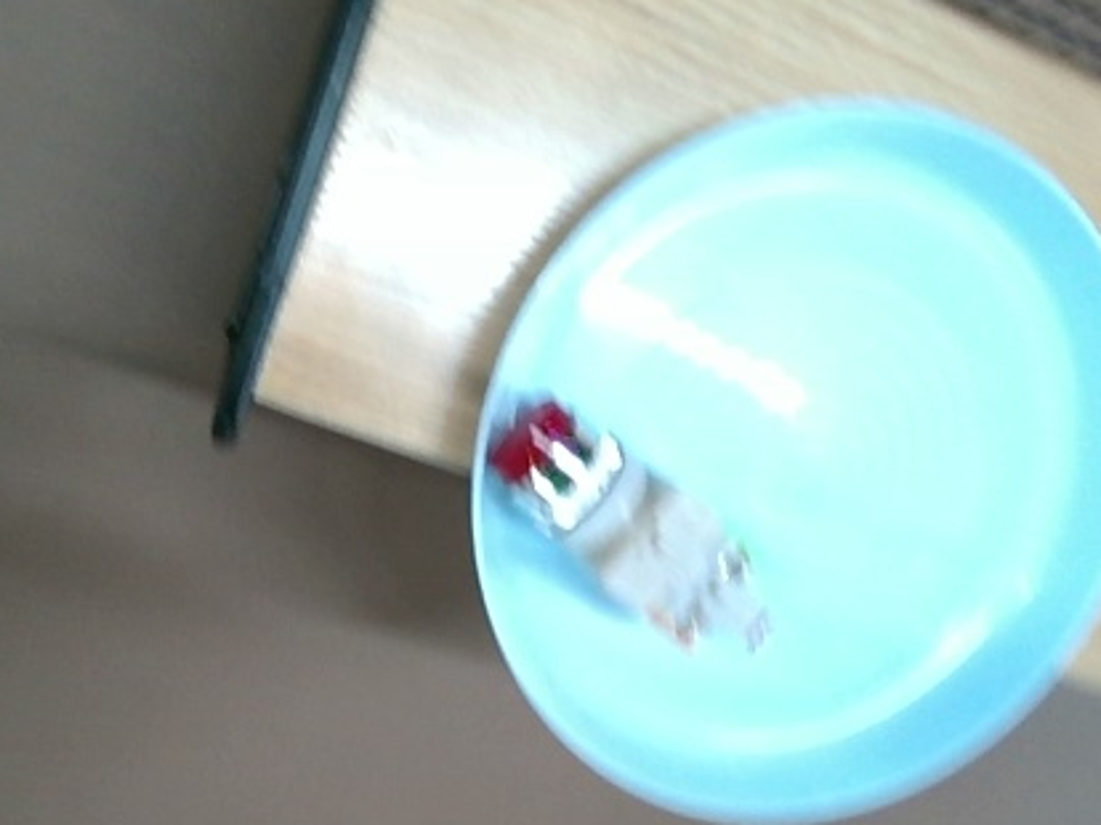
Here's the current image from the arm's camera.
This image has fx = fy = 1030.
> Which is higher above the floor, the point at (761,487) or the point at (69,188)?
The point at (761,487).
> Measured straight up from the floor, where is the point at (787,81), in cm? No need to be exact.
16 cm.
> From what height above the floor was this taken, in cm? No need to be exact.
42 cm.
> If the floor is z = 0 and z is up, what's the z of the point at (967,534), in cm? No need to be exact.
17 cm.
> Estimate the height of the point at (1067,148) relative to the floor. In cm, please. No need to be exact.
16 cm.
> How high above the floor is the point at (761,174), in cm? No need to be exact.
17 cm.
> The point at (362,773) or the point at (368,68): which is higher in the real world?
The point at (368,68).
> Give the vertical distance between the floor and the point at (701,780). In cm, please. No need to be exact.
18 cm.
